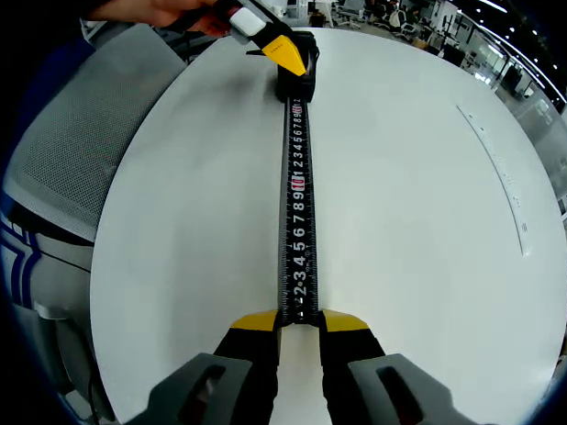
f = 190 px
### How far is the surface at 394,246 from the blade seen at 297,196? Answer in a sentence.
Taking depth into account, the surface at 394,246 and the blade seen at 297,196 are 8.8 cm apart.

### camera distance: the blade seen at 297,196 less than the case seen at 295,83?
yes

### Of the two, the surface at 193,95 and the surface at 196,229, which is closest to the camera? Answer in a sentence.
Depth-wise, of the surface at 193,95 and the surface at 196,229, the nearer is the surface at 196,229.

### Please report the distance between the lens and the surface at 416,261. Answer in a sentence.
The image puts the surface at 416,261 at a depth of 13.2 cm.

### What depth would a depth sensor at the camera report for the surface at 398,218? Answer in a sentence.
Seen from the camera, the surface at 398,218 lies at a depth of 14.8 cm.

